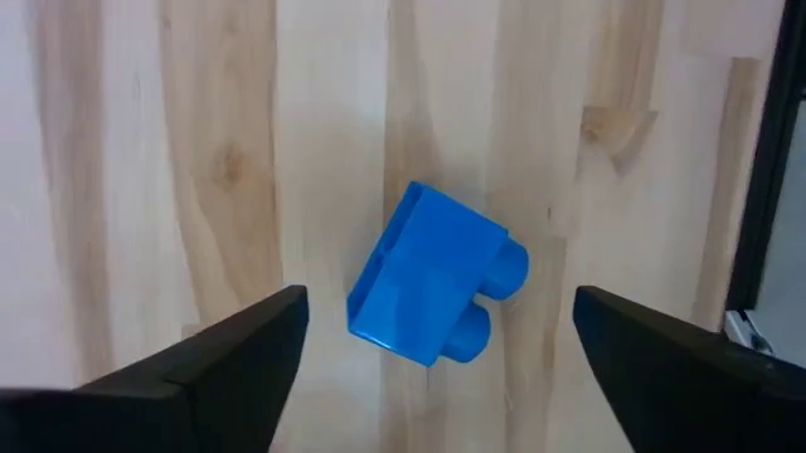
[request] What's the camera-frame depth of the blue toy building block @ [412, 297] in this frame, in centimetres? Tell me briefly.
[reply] It's about 15.1 cm away.
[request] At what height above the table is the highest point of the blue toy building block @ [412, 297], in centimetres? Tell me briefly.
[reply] Its top is 3.7 cm up.
